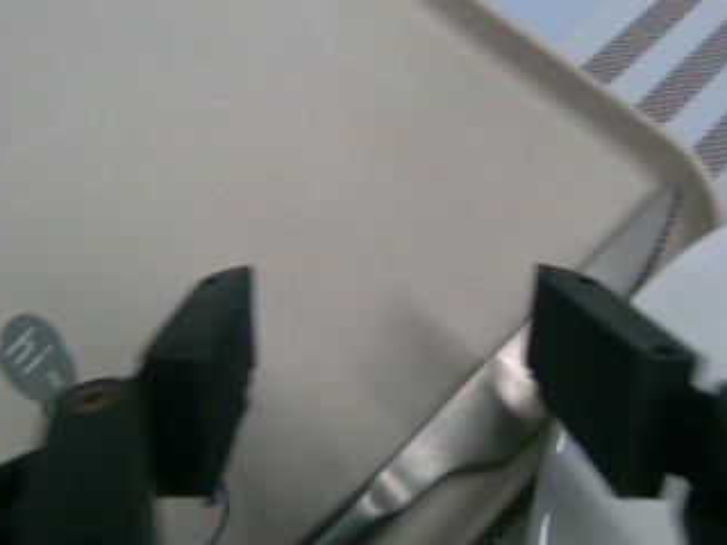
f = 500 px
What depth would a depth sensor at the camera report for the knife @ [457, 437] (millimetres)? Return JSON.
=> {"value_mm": 127}
